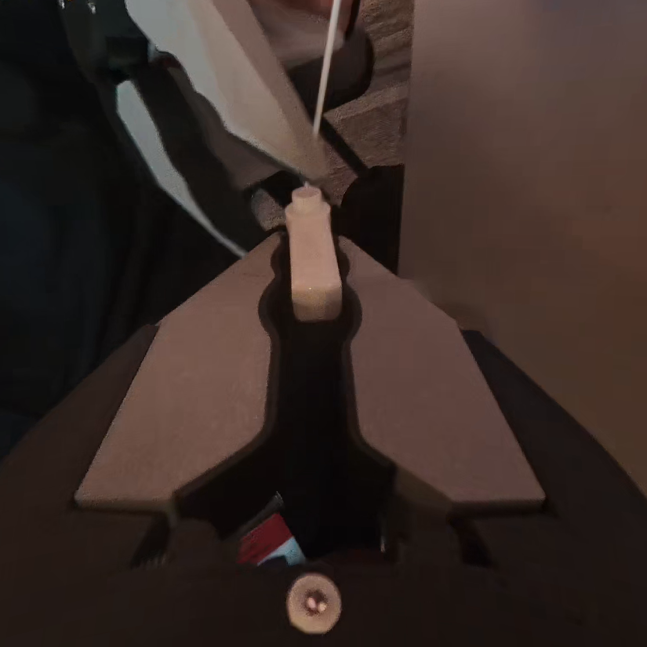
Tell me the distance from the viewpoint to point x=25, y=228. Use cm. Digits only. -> 28.4
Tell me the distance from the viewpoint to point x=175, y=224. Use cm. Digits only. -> 33.5
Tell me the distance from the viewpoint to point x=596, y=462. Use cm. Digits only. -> 7.2
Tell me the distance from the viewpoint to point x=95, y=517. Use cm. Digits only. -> 6.4
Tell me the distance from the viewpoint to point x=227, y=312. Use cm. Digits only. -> 9.8
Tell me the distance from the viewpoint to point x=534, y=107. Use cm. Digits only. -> 19.1
